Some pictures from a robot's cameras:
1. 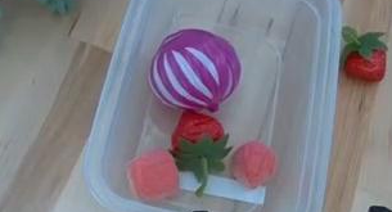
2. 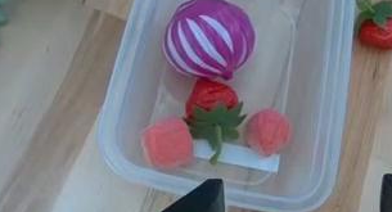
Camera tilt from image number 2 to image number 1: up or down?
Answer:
Up.
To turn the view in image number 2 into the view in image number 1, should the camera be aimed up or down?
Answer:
Up.
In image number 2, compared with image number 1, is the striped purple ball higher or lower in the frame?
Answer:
Higher.
